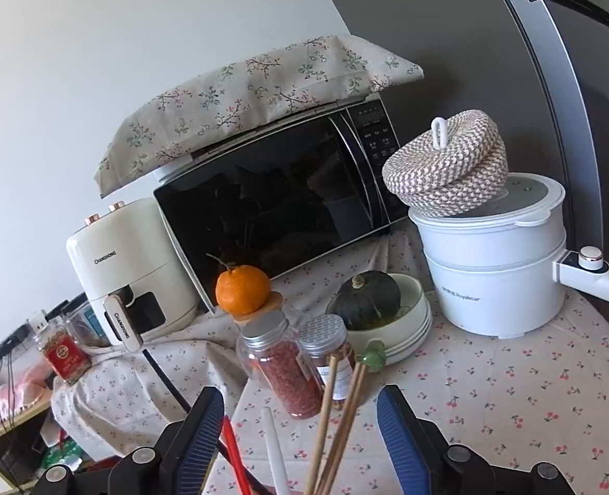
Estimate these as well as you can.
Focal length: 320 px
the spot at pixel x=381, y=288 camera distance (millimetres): 441
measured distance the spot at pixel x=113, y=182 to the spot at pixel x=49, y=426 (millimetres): 801
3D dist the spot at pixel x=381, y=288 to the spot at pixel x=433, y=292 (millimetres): 171
